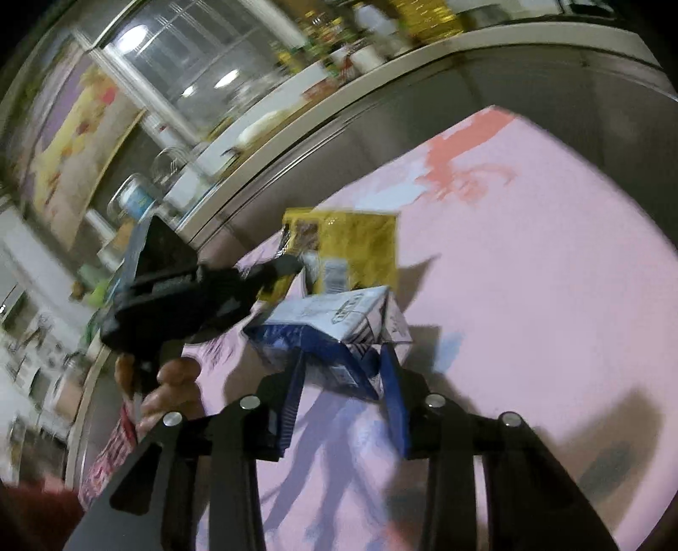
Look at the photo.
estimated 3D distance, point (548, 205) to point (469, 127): 191 mm
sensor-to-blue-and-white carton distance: 124 mm
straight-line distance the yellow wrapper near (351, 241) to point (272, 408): 123 mm
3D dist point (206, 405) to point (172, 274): 209 mm
